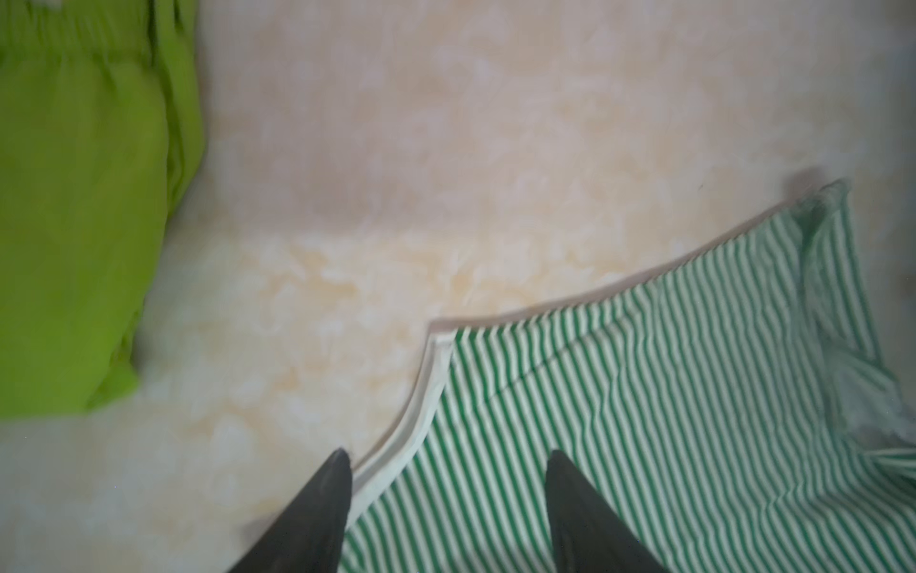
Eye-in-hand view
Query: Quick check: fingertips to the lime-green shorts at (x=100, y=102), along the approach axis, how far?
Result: 113 mm in the pointing direction.
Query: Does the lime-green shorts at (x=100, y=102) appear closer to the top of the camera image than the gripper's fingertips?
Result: Yes.
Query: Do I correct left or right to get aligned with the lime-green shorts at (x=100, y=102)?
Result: I'd say left.
